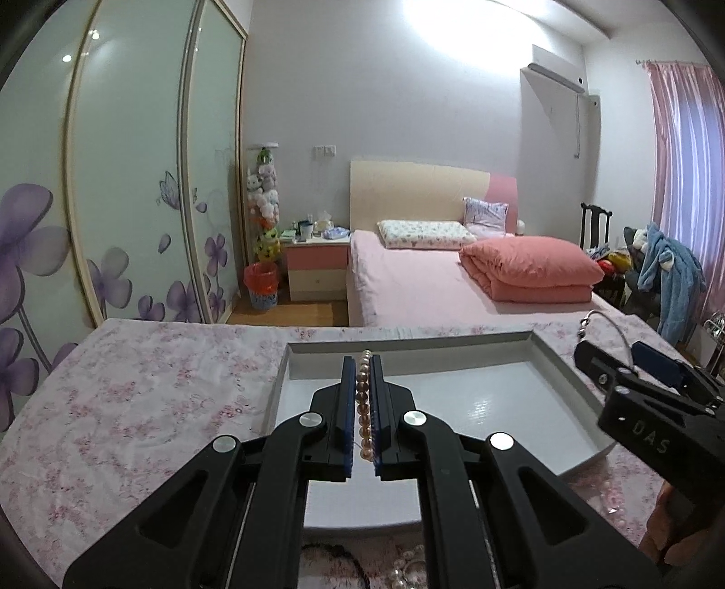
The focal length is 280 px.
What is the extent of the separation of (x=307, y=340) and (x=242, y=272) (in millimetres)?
2003

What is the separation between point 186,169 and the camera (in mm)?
1122

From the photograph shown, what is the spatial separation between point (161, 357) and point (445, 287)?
1198 mm

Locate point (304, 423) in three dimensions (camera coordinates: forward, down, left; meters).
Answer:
(0.075, 0.038, 0.017)

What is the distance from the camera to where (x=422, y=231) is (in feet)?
6.03

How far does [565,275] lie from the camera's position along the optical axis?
1069 millimetres

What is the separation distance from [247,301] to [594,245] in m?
3.10

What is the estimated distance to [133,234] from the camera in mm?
825

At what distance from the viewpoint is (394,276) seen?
138.7 cm

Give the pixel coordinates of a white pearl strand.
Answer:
[408, 567]

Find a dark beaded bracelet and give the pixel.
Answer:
(326, 560)

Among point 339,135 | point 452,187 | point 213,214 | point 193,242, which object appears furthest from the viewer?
point 452,187

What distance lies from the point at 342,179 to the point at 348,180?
0.05 meters

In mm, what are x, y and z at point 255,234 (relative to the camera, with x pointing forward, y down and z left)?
(2039, -466, 827)

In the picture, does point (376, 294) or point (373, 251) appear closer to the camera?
point (376, 294)

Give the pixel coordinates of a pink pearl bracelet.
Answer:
(363, 410)

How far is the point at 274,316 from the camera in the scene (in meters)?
1.86

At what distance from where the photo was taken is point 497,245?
4.060 feet

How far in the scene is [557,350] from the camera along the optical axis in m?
0.34

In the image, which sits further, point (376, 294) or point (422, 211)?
point (422, 211)
